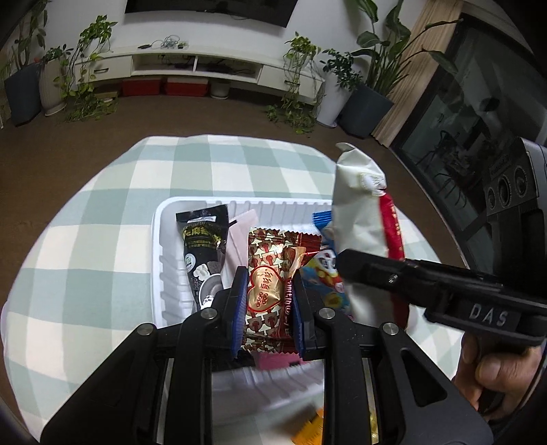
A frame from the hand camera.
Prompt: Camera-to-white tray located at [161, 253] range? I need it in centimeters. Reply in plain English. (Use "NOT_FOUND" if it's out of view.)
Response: Looks like 17.2 cm.

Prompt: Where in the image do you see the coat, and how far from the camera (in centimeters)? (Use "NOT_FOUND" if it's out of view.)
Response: NOT_FOUND

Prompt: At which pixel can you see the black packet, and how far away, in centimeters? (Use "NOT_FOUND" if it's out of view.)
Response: [202, 250], 17.9 cm

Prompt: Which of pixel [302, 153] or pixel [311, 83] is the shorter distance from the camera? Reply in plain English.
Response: It looks like pixel [302, 153] is nearer.

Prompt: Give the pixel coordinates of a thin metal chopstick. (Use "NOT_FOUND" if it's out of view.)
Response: NOT_FOUND

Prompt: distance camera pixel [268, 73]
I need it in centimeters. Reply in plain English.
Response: 150.9 cm from the camera.

